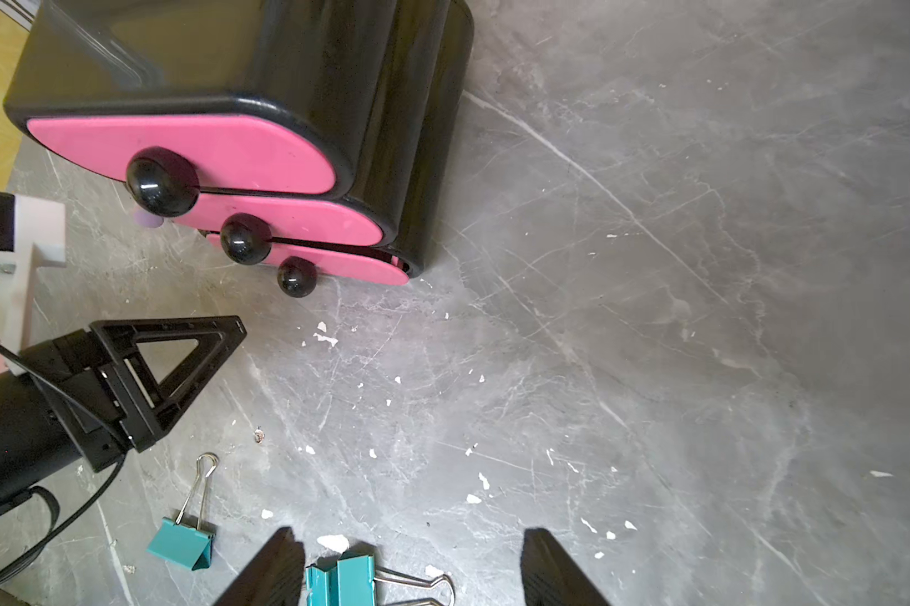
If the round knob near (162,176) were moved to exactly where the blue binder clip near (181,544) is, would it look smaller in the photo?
Yes.
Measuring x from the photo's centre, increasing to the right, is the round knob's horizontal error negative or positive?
Negative.
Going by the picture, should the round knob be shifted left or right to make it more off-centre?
Left.
